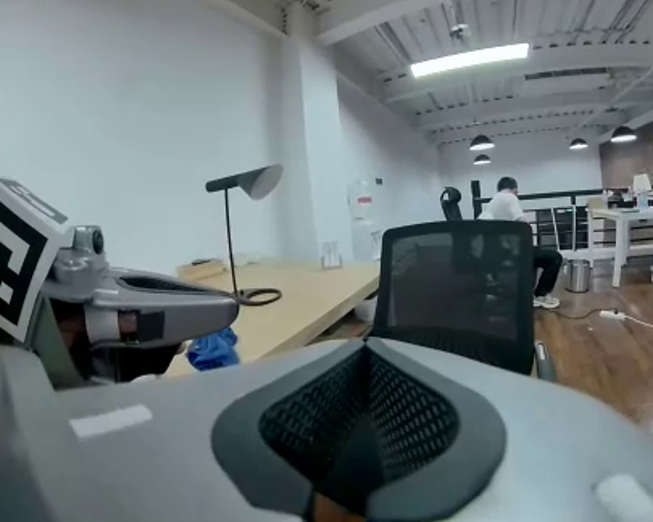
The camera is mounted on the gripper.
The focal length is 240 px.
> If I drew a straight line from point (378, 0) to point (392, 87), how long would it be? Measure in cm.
200.6 cm
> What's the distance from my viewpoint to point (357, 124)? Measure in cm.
270.8 cm
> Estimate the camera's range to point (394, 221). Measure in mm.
3592 mm
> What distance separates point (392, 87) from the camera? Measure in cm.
301.2 cm
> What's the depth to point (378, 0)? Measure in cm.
121.1 cm
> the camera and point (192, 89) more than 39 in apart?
yes
